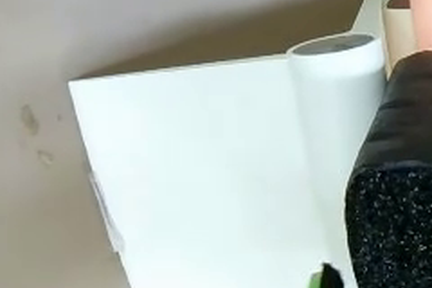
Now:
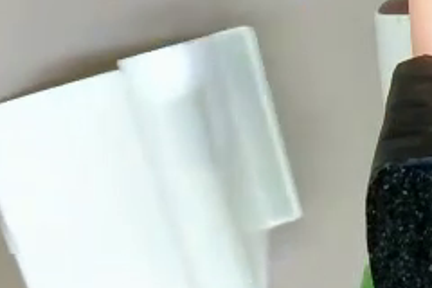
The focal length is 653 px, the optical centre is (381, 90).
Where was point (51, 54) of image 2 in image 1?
[178, 6]
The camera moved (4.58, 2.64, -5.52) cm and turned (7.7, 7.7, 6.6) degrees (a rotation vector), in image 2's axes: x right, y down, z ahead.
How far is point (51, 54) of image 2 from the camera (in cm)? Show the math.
In image 1: (178, 6)
Lens distortion: too large to triangulate
Depth by eye ≈ 27.3 cm
